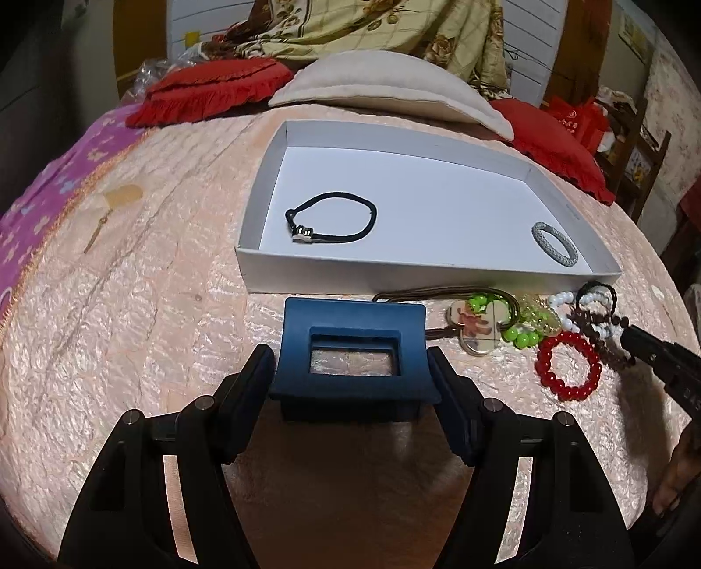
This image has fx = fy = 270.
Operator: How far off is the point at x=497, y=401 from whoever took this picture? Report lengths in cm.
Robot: The point at x=497, y=401 sits about 7cm away.
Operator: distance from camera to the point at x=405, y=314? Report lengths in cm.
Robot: Depth: 12cm.
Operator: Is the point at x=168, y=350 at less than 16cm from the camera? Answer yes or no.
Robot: Yes.
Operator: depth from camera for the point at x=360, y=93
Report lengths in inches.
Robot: It's about 14in away.
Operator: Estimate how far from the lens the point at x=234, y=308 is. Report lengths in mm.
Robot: Looks like 139mm.
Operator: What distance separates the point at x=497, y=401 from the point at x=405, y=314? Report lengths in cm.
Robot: approx 6cm
